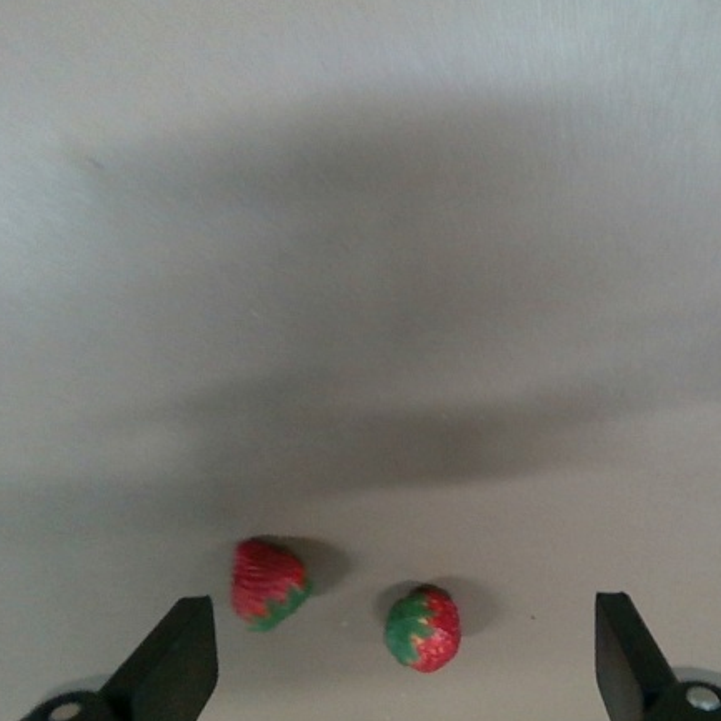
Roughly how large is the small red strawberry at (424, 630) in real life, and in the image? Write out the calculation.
True size ≈ 3.3 cm
Edges: (391, 653), (457, 608)
Size in the image = √((457 − 391)² + (653 − 608)²) = 80 px
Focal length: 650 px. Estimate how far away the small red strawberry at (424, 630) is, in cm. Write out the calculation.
Depth = focal length × true size ÷ size in the image = 650 × 3.3 ÷ 80 = 26.8 cm
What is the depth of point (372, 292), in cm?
23.3
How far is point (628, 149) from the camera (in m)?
0.209
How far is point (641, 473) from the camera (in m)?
0.255
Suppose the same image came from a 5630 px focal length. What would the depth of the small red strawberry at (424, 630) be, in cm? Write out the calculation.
Depth = focal length × true size ÷ size in the image = 5630 × 3.3 ÷ 80 = 232.2 cm
